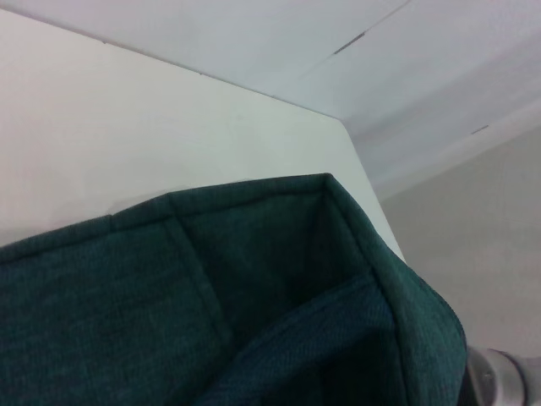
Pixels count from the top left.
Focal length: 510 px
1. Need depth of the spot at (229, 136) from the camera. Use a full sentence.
The distance between the lens and the spot at (229, 136) is 56.3 cm.
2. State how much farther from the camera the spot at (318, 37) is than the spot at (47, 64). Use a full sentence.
Measured from the camera, the spot at (318, 37) sits behind the spot at (47, 64) by 17.0 cm.
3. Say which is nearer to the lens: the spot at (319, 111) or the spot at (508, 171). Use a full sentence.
Of the spot at (319, 111) and the spot at (508, 171), the shallower in depth is the spot at (319, 111).
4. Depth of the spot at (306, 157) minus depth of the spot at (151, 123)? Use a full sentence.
In this image, the spot at (306, 157) is behind the spot at (151, 123) by roughly 23.5 cm.
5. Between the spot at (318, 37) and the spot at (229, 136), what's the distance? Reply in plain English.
Straight-line distance, the spot at (318, 37) to the spot at (229, 136): 14.5 cm.
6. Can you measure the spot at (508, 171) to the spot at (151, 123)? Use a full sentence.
Between the spot at (508, 171) and the spot at (151, 123), the distance is 120.6 cm.
